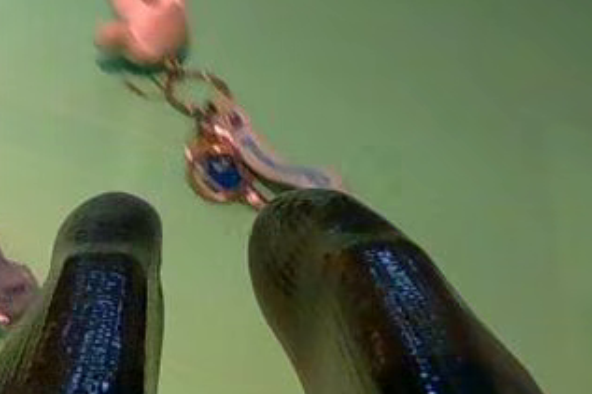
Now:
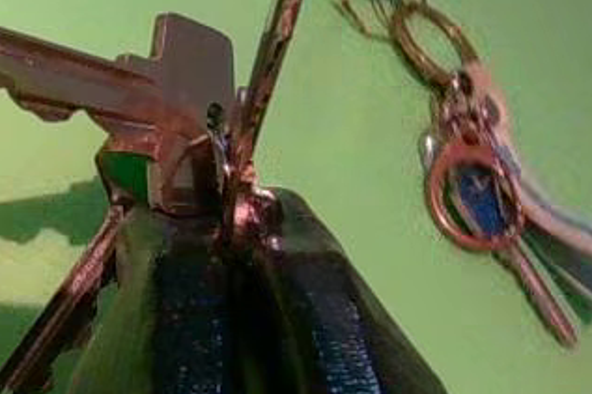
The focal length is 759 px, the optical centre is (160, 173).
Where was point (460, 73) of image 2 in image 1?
[209, 104]
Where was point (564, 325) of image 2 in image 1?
hidden
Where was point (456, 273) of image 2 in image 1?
[210, 215]
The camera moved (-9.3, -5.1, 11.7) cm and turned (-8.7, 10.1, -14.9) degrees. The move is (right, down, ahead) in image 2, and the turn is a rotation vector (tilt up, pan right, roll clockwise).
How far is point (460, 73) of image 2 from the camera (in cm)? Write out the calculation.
Match in image 1: (209, 104)
Lens distortion: small
Corrected for the turn = (209, 104) rotated by (8.7, -10.1, 14.9) degrees = (107, -16)
Parallax in x = 107 - 460 = -353 px
Pixels from centre = 107 - 160 = -53 px
Depth = (focal length * move right - pixels from centre * move ahead) / parallax = (759 * (-9.3) - (-53) * 11.7) / (-353) = (-7058.7 - (-620.1)) / (-353) = -6438.6 / (-353) = 18.2 cm
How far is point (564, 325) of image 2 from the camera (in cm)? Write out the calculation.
Match in image 1: hidden, so can't triangulate
Depth: about 16.6 cm
